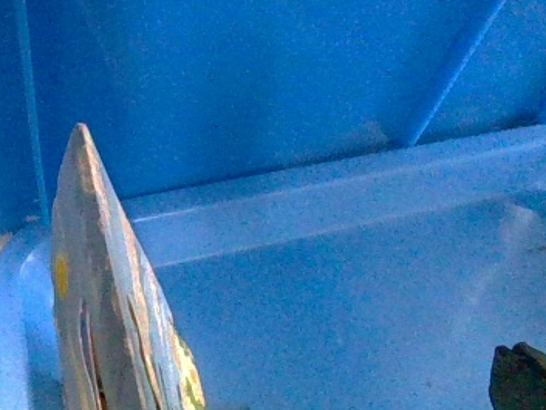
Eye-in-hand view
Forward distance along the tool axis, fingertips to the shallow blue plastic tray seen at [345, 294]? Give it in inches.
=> 6.9 in
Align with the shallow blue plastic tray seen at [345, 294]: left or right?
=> Right
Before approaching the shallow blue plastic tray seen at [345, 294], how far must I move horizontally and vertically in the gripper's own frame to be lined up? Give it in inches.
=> 2.7 in to the right, 4.5 in down
